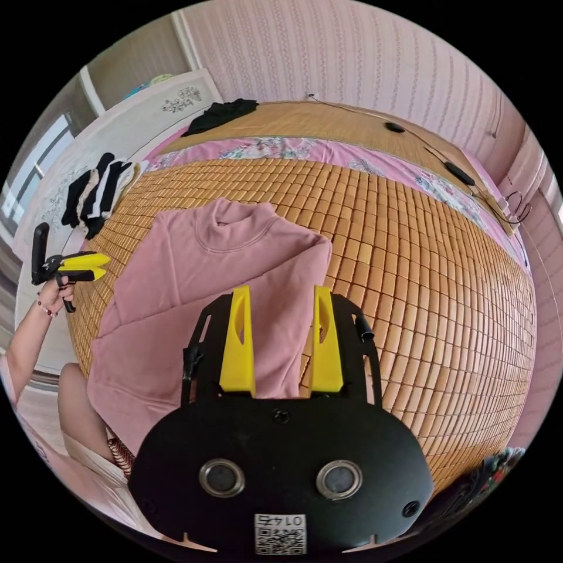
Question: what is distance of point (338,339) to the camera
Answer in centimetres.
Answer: About 7.7 cm.

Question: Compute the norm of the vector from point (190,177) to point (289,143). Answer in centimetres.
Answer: About 35.4 cm.

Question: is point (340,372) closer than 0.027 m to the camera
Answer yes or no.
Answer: No.

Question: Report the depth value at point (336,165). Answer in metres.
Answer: About 0.357 m.

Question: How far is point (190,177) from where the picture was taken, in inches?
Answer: About 17.0 in.

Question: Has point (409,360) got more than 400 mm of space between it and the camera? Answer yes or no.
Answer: No.

